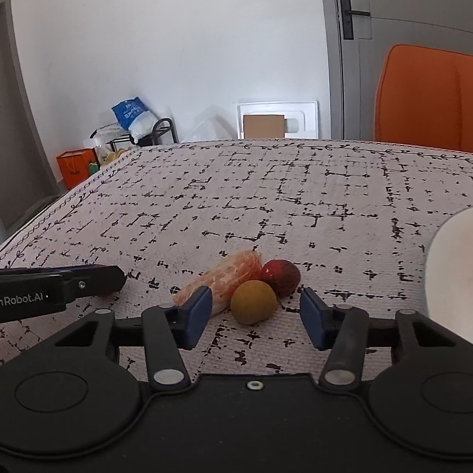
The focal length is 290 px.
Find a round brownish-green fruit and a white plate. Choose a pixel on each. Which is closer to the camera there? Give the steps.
Round brownish-green fruit: pixel (254, 299), depth ≈ 16.1 cm
White plate: pixel (462, 301), depth ≈ 13.9 cm
Comparison: 13.9 < 16.1
Answer: white plate
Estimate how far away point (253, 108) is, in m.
1.588
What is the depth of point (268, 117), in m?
1.563
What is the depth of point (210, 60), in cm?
149.9
